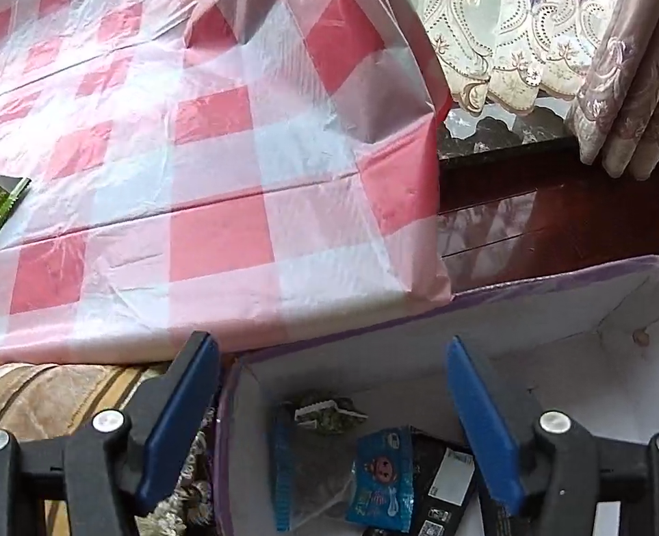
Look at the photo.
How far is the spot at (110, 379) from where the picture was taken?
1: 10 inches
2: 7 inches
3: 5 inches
2
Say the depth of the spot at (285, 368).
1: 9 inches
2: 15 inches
1
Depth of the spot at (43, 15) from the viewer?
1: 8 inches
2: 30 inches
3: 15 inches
3
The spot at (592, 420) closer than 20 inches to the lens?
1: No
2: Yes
2
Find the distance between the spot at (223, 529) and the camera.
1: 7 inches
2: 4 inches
1
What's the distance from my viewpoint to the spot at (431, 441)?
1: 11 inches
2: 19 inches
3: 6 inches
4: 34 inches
1
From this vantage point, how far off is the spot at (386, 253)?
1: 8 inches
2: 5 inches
1
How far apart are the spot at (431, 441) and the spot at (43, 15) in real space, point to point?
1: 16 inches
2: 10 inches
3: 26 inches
3
